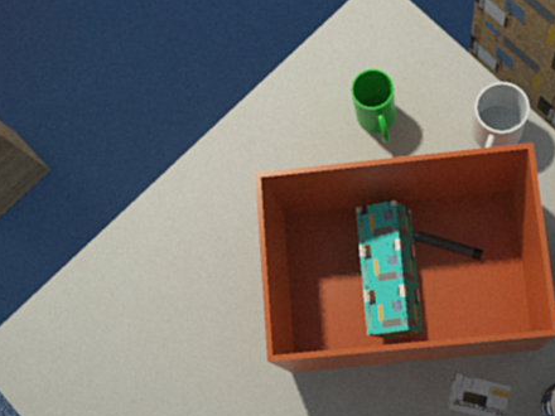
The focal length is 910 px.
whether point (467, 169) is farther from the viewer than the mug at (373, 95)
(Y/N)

N.

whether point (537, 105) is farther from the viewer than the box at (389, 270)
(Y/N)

Y.

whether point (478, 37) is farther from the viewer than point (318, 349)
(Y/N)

Y.

